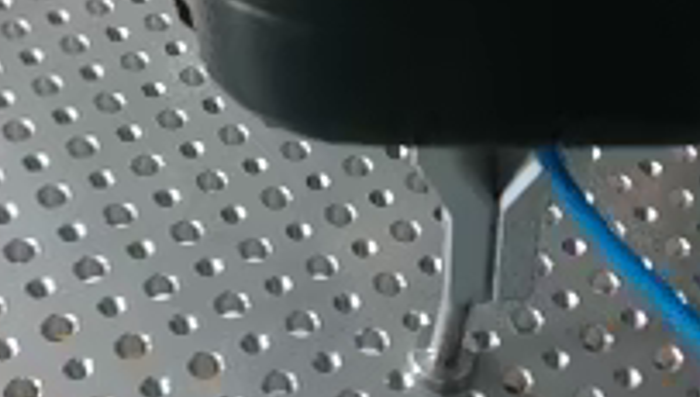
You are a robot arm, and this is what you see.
If I'm looking through this camera, how far away is pixel (x=387, y=246)?
Answer:
It's 305 mm away.
What is the distance between pixel (x=594, y=395) and pixel (x=387, y=246), measured point to point?
Answer:
It's about 72 mm.
Please compute the straight-line distance between pixel (x=287, y=219) and pixel (x=508, y=360).
Answer:
I'd say 77 mm.
Give me the depth of pixel (x=653, y=388).
Answer:
Approximately 280 mm.
What is the Euclidean distance between pixel (x=653, y=388) and pixel (x=543, y=274)?
Answer:
I'd say 47 mm.
Compute the depth of pixel (x=287, y=219) in camera coordinates.
Answer:
309 mm.
